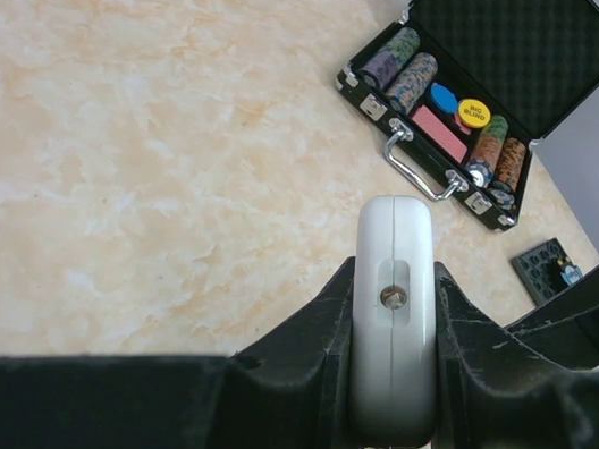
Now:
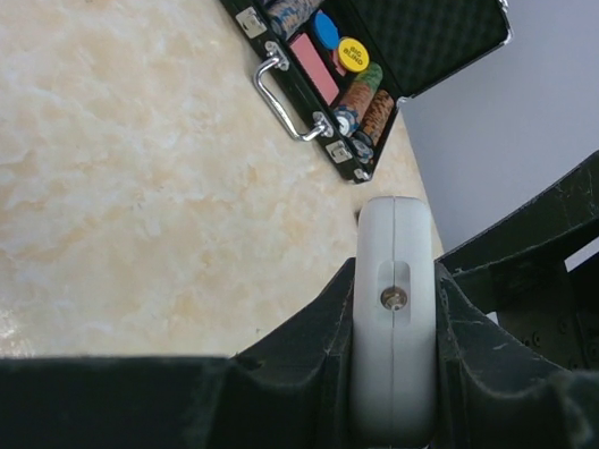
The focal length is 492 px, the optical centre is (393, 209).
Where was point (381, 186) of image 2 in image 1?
[532, 230]
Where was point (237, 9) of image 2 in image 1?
[359, 100]
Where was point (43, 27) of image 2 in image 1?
[215, 150]
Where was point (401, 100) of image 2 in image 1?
[532, 143]
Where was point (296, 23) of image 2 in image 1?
[413, 97]
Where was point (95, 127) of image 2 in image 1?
[261, 219]
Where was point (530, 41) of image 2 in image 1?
out of view
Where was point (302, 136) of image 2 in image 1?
[438, 196]
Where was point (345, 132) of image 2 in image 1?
[480, 183]
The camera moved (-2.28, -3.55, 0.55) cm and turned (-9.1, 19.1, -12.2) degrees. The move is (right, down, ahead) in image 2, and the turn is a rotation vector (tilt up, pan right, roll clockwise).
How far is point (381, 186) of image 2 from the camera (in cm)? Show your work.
In image 1: (532, 230)
Lens distortion: small
With the camera's turn undone = (532, 230) rotated by (9.1, -19.1, 12.2) degrees = (366, 163)
Disparity in y = 163 − 186 = -23 px
Pixels from centre = 163 − 209 = -46 px
Depth = (focal length × move down − pixels from centre × move ahead) ÷ disparity = (492 × (-3.55) − (-46) × 0.55) ÷ (-23) = (-1746.6 − (-25.3)) ÷ (-23) = -1721.3 ÷ (-23) = 74.8 cm
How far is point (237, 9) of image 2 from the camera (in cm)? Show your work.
In image 1: (359, 100)
Lens distortion: small
With the camera's turn undone = (359, 100) rotated by (9.1, -19.1, 12.2) degrees = (215, -22)
Disparity in y = -22 − 9 = -31 px
Pixels from centre = -22 − 209 = -231 px
Depth = (focal length × move down − pixels from centre × move ahead) ÷ disparity = (492 × (-3.55) − (-231) × 0.55) ÷ (-31) = (-1746.6 − (-127.05)) ÷ (-31) = -1619.55 ÷ (-31) = 52.2 cm
